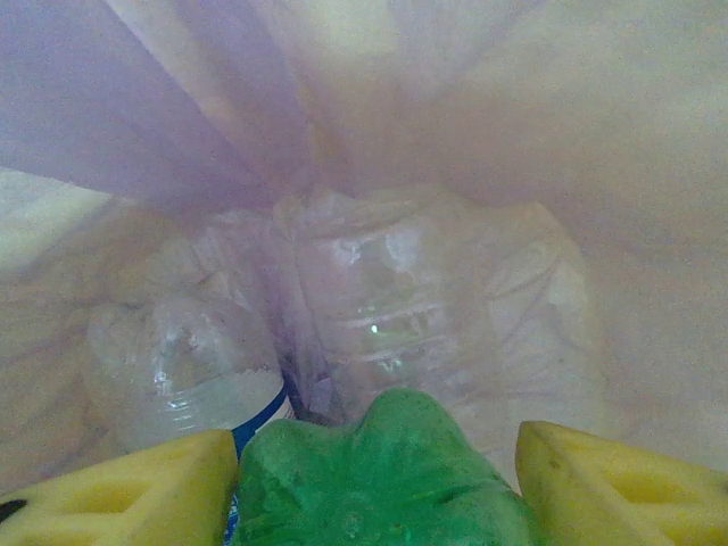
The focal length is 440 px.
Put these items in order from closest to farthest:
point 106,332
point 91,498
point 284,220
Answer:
point 91,498 < point 106,332 < point 284,220

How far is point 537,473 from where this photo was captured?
3.25 inches

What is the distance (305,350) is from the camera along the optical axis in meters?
0.182

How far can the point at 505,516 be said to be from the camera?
7.2 cm

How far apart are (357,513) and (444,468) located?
17 millimetres

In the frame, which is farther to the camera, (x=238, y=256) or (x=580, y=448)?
(x=238, y=256)

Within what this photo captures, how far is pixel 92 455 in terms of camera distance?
17.7 cm

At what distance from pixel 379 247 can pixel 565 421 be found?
0.109 meters

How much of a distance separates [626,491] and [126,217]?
0.432ft

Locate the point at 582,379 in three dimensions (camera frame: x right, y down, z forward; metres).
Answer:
(0.089, 0.044, 0.182)

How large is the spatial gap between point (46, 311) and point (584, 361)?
192 mm

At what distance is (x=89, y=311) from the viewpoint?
151mm

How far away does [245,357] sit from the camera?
15.4 centimetres

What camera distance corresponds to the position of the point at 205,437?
84mm

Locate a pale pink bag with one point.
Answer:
[455, 102]

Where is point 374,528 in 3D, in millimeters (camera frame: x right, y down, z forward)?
(1, 42, 73)

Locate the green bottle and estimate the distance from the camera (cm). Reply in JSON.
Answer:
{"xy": [364, 506], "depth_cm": 7.6}

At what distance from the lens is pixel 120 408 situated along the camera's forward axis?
0.464 ft

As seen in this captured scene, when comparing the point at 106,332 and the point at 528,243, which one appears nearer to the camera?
the point at 106,332
